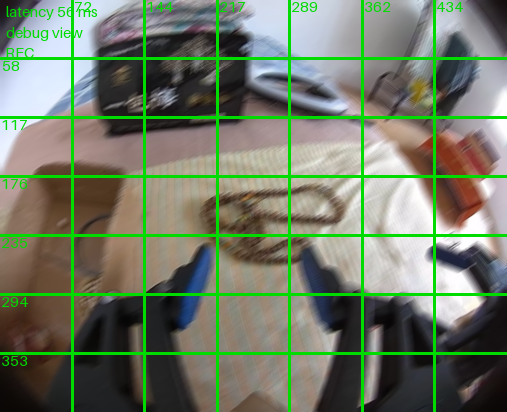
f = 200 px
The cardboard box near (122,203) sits 125mm from the camera.
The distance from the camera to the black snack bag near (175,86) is 228mm.
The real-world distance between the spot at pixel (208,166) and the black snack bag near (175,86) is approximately 136mm.
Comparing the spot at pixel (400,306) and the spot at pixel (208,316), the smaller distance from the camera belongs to the spot at pixel (400,306).
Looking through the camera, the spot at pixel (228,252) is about 180mm away.
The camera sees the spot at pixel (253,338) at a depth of 137mm.
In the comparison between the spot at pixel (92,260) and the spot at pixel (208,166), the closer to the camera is the spot at pixel (92,260).
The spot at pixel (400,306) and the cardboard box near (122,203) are 182mm apart.
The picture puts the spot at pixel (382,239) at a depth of 215mm.
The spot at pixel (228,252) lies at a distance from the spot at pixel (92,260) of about 144mm.
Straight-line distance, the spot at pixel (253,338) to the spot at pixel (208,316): 43mm.
